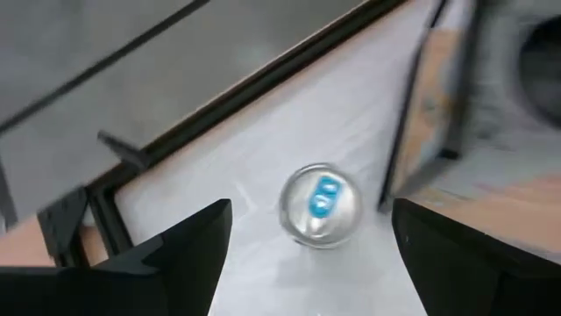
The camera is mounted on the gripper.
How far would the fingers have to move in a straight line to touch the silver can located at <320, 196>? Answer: The Euclidean distance from the gripper fingertips to the silver can located at <320, 196> is 3 in.
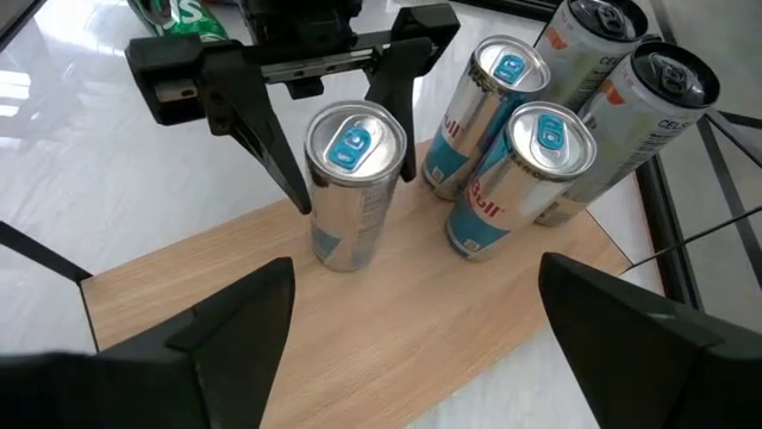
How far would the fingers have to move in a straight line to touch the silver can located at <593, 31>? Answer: The Euclidean distance from the gripper fingertips to the silver can located at <593, 31> is 9 in.
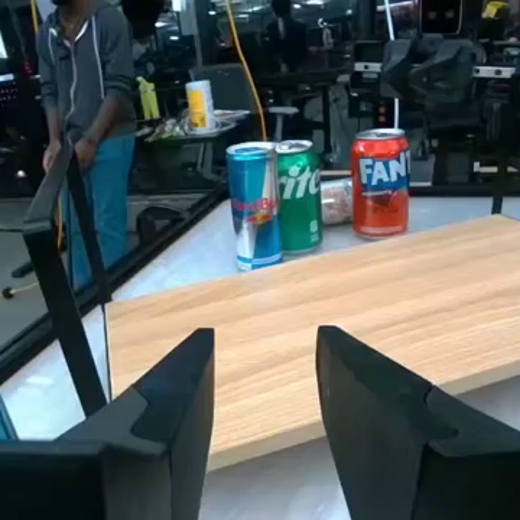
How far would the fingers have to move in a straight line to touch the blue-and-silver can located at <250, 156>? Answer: The Euclidean distance from the gripper fingertips to the blue-and-silver can located at <250, 156> is 15 in.
